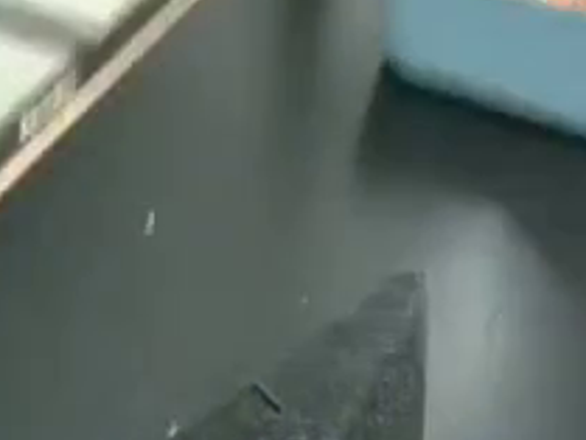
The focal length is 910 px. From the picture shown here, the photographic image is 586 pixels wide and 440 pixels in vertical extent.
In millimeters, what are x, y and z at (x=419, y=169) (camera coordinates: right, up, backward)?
(59, 24, -426)

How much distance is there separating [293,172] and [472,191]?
0.268 feet

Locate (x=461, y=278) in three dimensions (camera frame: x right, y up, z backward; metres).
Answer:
(0.070, -0.025, -0.379)

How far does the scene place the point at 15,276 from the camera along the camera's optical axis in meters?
0.387

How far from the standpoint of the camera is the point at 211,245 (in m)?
0.396

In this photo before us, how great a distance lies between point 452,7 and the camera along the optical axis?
438 mm

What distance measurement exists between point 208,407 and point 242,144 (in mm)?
140

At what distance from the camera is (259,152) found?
1.424 ft

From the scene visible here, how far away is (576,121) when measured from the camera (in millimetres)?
440

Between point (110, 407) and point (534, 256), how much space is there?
0.177 meters

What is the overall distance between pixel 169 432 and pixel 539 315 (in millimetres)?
147

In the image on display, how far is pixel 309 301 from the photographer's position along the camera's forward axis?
37.3 centimetres

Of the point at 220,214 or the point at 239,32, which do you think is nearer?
the point at 220,214

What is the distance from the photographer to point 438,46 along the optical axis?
0.457 metres

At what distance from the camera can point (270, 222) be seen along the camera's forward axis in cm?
40.3

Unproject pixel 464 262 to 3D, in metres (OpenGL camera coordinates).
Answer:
(0.073, -0.018, -0.386)

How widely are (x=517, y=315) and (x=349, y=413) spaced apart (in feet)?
1.008

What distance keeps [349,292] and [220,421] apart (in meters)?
0.305

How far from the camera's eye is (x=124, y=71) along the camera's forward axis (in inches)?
18.77
